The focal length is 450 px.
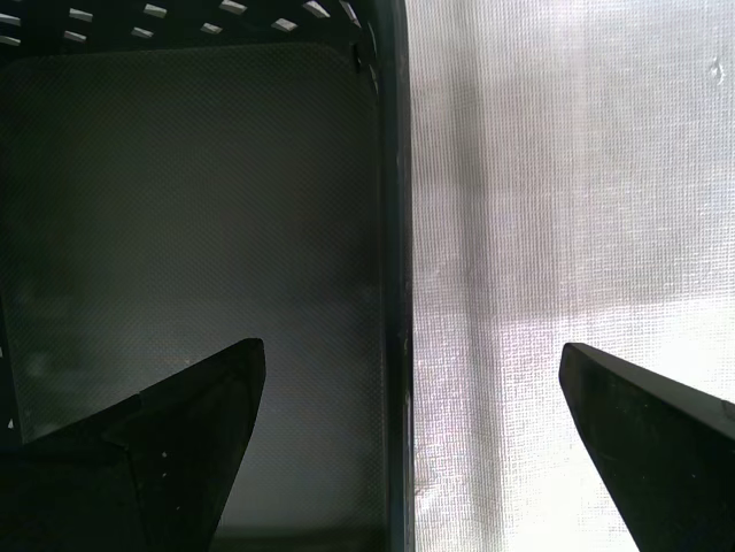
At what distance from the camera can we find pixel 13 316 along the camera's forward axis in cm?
14.0

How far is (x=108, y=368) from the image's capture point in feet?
0.464

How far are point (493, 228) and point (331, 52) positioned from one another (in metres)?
0.066

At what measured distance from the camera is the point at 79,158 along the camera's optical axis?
13.2 cm

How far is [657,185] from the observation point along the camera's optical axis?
0.123 meters

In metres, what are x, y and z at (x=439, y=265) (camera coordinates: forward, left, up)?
(0.130, -0.018, 0.004)

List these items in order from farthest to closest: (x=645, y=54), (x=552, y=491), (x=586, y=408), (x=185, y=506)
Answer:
(x=552, y=491), (x=645, y=54), (x=586, y=408), (x=185, y=506)

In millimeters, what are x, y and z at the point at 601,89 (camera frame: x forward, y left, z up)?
(120, -61, 52)

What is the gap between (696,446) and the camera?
2.65 inches

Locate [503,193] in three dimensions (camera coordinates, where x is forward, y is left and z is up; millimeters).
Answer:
(126, -36, 24)

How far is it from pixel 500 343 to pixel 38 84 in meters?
0.155

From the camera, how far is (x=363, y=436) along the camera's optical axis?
13.9 cm

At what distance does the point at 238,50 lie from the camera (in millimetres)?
123

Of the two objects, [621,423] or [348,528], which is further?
[348,528]

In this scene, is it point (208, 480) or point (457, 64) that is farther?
point (457, 64)

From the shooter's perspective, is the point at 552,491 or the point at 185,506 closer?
the point at 185,506

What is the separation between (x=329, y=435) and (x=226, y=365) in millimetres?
62

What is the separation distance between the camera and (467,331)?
133 mm

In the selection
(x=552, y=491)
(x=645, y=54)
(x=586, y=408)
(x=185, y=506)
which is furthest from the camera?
(x=552, y=491)

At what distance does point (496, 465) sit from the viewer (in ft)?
0.454

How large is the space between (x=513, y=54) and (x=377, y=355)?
0.093m

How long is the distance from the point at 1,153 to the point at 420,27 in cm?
12.9
